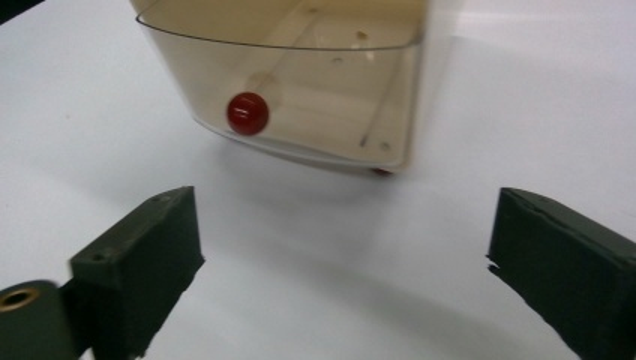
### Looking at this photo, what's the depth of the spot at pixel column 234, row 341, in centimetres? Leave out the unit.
13.6

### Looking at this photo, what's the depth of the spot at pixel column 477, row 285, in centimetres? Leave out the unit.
13.5

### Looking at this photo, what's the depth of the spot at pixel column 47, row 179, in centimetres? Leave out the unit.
21.5

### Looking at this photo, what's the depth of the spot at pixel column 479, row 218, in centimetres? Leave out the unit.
15.3

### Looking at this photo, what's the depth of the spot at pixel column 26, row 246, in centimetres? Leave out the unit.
18.3

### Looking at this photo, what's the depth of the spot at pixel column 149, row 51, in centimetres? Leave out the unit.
30.0

